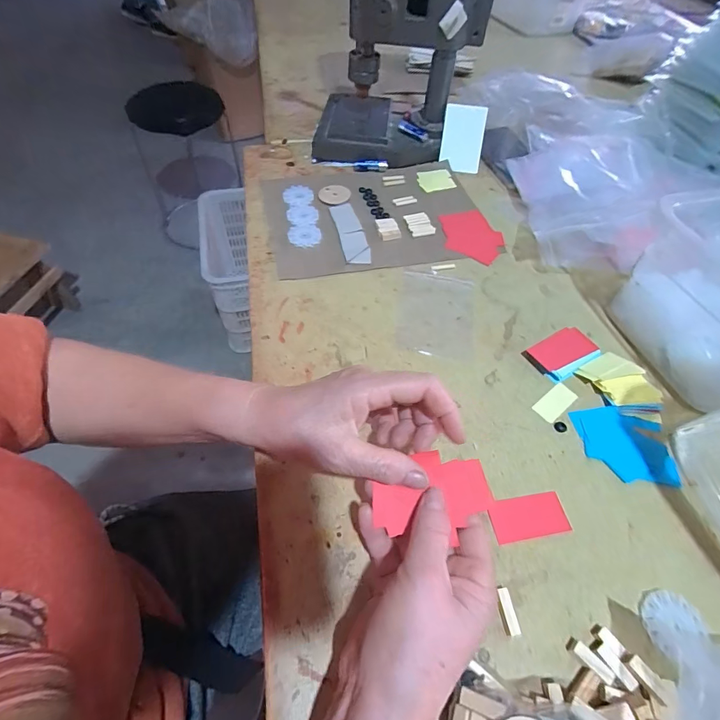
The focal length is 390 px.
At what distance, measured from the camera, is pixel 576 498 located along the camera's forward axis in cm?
31.4

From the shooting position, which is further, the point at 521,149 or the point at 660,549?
the point at 521,149

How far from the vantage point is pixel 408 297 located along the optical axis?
0.44 metres

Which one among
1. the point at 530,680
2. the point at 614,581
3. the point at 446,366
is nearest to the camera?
the point at 530,680

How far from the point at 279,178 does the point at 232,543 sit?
47.7 centimetres

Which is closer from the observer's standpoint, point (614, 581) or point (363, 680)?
point (363, 680)

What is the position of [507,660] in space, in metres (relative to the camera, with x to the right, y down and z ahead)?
(0.094, 0.190, 0.250)

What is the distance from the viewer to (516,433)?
346mm

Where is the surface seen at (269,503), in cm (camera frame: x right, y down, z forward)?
(-6.9, 10.8, 29.7)

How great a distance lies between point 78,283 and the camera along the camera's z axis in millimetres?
1481

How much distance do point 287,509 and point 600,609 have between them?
22.8 centimetres

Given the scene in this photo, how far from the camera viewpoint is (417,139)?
0.60m

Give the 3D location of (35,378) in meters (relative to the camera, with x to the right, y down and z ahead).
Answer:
(-0.228, 0.013, 0.277)

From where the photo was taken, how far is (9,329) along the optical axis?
0.881 ft

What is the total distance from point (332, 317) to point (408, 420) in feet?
0.55

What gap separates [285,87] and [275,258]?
19.55 inches

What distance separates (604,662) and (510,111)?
2.412ft

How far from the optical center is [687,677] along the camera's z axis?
24.1 centimetres

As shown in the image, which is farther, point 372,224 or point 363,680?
point 372,224

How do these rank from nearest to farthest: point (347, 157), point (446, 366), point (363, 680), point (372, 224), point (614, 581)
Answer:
point (363, 680)
point (614, 581)
point (446, 366)
point (372, 224)
point (347, 157)

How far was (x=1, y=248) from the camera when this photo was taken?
115.8 cm

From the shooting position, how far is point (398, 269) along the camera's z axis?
0.46m

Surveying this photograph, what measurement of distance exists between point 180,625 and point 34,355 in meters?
0.26
